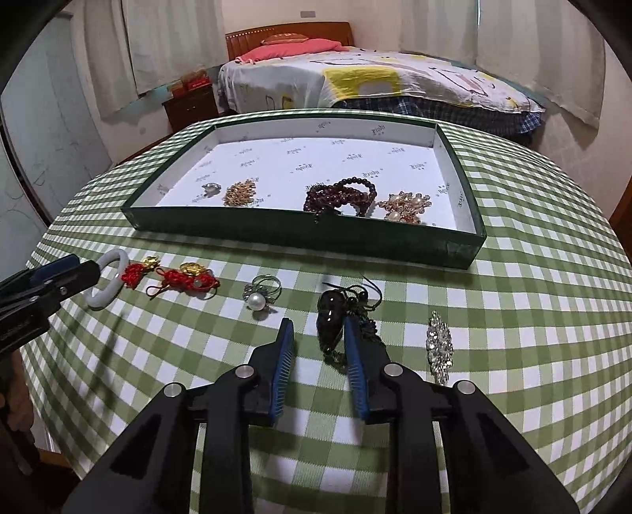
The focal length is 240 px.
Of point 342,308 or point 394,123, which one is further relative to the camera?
point 394,123

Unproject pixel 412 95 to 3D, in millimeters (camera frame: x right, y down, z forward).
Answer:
(258, -466, 511)

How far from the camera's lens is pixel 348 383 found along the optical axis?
11.7cm

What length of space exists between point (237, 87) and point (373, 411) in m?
1.684

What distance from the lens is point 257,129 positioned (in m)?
0.309

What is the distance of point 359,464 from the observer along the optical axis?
8.8 centimetres

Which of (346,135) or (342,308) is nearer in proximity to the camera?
(342,308)

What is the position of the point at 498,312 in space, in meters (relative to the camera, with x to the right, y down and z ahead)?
(0.121, 0.032, 0.129)

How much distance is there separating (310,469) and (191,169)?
35.3cm

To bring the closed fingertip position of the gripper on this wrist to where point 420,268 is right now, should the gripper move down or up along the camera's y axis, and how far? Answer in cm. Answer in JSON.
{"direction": "up", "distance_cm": 3.4}

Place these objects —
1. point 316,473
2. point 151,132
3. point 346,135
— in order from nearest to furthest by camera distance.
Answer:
point 316,473 → point 346,135 → point 151,132

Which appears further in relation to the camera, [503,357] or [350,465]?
[503,357]

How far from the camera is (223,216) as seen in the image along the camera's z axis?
6.50 inches

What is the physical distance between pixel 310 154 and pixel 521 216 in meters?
0.253

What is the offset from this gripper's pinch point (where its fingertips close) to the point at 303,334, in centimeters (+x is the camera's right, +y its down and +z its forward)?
(-1.0, 0.4, 0.8)

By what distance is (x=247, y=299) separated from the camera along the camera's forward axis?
0.458 ft

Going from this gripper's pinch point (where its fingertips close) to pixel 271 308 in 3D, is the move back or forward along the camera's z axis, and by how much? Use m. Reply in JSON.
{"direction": "forward", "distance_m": 0.019}

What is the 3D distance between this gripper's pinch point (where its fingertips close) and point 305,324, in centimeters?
1.5

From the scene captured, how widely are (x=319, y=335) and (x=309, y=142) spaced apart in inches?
10.22

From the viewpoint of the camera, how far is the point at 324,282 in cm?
15.8

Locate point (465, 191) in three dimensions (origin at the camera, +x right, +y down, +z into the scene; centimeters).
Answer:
(11.7, -5.9, 16.3)

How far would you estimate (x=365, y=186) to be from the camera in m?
0.203

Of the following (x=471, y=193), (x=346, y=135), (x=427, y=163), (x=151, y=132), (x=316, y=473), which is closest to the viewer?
(x=316, y=473)

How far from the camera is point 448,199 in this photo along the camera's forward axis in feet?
0.656

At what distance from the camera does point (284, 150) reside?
11.21 inches

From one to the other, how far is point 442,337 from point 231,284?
0.142m

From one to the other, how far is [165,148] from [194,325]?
1.451 feet
